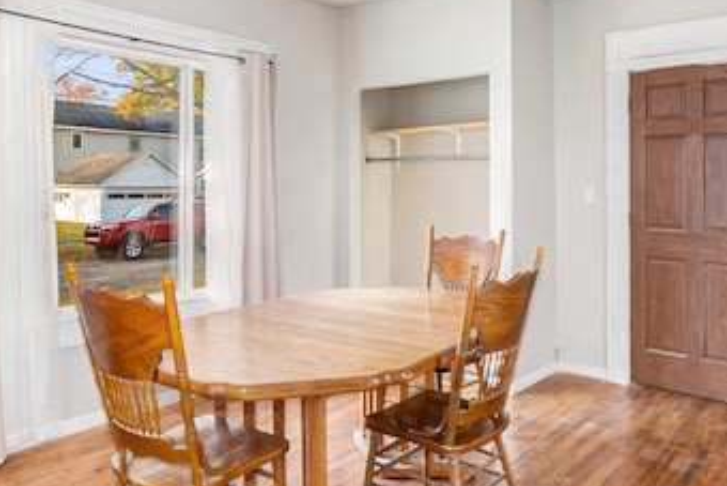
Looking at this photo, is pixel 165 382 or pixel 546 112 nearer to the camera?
pixel 165 382

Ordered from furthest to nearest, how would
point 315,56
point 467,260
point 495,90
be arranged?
point 315,56 → point 495,90 → point 467,260

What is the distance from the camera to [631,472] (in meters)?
2.93

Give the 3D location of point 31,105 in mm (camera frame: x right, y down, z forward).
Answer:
(-1640, -699, 3354)

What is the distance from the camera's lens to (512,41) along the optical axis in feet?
13.0

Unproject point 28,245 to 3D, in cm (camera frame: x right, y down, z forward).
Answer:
(-164, -1, 340)

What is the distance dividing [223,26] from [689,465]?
3.68m

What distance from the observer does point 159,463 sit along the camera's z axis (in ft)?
7.01

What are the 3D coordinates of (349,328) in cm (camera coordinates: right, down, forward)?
(-4, 32, 251)

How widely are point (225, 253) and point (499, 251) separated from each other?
1858 millimetres

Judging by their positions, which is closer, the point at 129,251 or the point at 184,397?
the point at 184,397

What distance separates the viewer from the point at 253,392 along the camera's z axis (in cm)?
184

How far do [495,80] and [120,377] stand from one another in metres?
2.99

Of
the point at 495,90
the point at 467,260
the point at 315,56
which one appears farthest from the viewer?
the point at 315,56

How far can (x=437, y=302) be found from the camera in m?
2.98

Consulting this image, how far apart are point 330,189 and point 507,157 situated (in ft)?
5.05

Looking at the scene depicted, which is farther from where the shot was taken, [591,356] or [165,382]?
[591,356]

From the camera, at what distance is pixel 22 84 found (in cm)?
331

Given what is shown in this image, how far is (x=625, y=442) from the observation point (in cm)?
327

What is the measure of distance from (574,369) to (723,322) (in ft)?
3.65

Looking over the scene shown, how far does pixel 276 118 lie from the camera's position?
4.53 m

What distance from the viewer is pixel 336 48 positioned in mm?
4979

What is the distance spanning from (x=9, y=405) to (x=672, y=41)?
13.9ft
